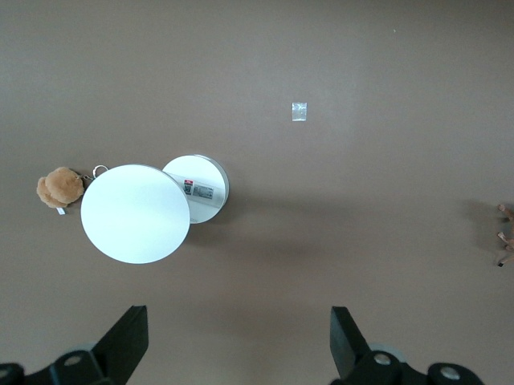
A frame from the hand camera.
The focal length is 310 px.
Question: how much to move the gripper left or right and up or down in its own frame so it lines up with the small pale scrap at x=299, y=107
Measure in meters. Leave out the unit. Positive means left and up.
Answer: [-0.076, 0.178]

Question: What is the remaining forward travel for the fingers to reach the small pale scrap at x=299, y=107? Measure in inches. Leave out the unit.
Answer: 14.8

